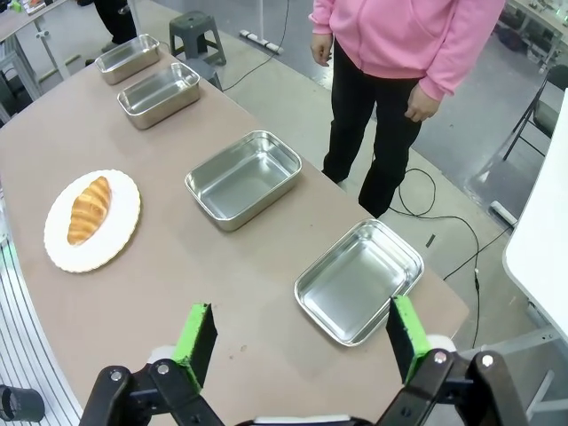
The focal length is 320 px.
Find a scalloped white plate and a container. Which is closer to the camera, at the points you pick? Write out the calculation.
Scalloped white plate: pixel (82, 257), depth ~ 49.8 cm
Container: pixel (251, 173), depth ~ 60.3 cm
Compare the depths: 49.8 < 60.3
Closer to the camera: scalloped white plate
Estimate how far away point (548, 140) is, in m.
2.036
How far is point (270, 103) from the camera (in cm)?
207.1
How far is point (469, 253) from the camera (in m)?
1.520
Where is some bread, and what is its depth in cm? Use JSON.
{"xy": [90, 210], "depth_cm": 51.1}
